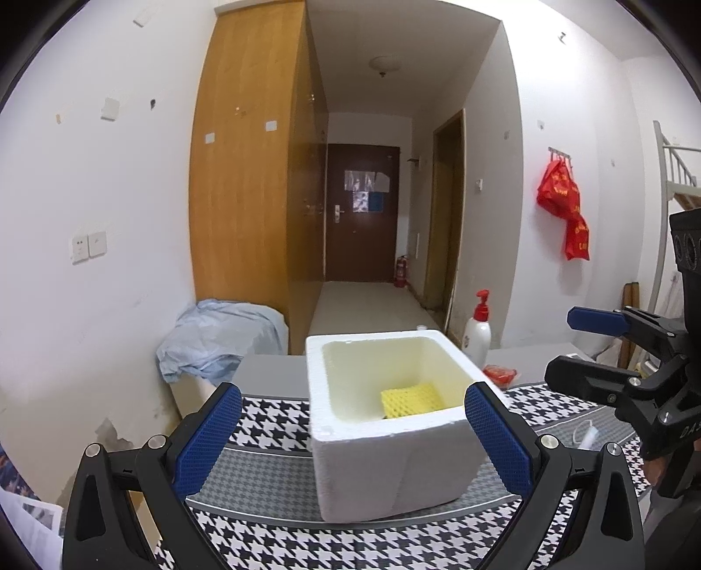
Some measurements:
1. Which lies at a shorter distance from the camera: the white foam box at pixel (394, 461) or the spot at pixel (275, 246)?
the white foam box at pixel (394, 461)
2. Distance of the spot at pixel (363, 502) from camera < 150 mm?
no
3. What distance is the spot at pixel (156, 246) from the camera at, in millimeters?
Roughly 1002 mm.
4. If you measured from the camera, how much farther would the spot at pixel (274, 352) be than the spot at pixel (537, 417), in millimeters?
Around 944 mm, I think.
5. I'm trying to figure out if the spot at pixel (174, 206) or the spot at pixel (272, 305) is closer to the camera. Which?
The spot at pixel (174, 206) is nearer the lens.
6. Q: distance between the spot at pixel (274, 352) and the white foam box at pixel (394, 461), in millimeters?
It comes to 1214 mm.
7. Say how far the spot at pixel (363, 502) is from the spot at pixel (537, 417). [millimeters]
I'd say 367 mm.
